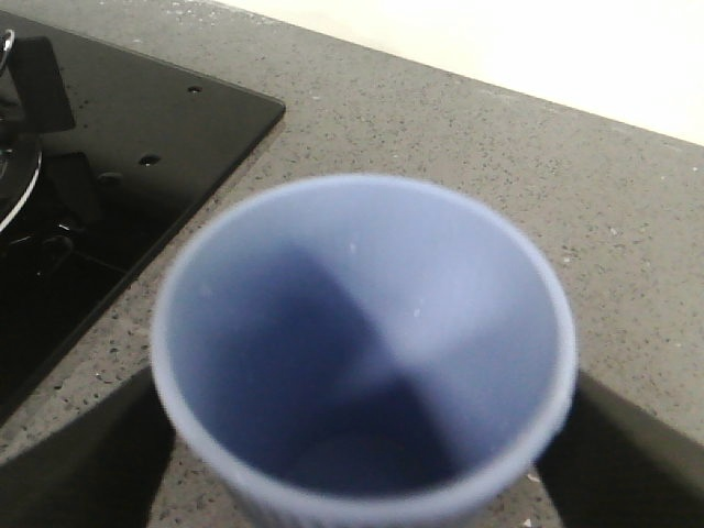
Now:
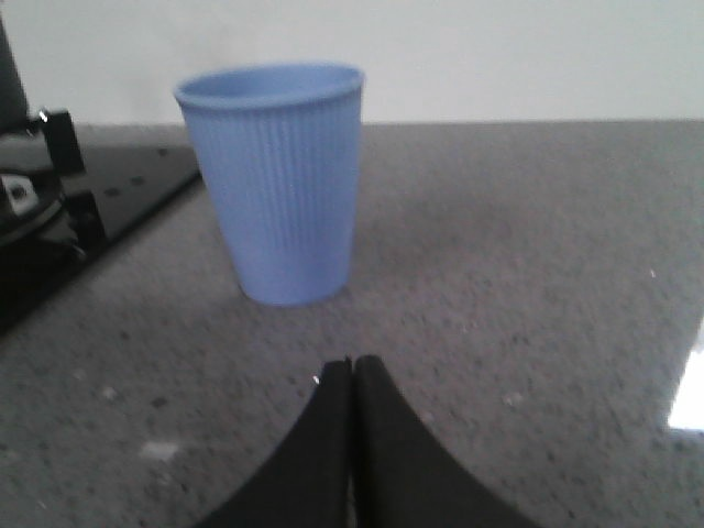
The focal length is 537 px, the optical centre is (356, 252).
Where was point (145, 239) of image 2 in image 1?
[139, 304]
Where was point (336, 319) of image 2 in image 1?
out of view
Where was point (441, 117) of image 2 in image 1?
[591, 103]
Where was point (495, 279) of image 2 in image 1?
out of view
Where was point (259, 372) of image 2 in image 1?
out of view
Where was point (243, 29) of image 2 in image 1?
out of view
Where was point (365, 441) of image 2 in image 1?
on the gripper
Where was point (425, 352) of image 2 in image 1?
out of view
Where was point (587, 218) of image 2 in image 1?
out of view
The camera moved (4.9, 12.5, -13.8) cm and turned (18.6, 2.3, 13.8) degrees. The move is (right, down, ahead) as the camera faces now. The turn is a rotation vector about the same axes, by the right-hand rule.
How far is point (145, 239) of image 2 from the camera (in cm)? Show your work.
Match in image 1: (139, 304)
Lens distortion: small
Without the rotation = (139, 304) rotated by (-18.6, -2.3, -13.8) degrees = (132, 556)
Shift in y = 556 - 239 = 317 px
Pixels from centre = 556 - 252 = 304 px
Depth = (focal length × move down - pixels from centre × move ahead) / shift = (537 × 12.5 - 304 × (-13.8)) / 317 = (6712.5 - (-4195.2)) / 317 = 10907.7 / 317 = 34.4 cm
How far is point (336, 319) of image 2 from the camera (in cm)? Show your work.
Match in image 1: out of view, so can't triangulate
Depth ≈ 25.6 cm
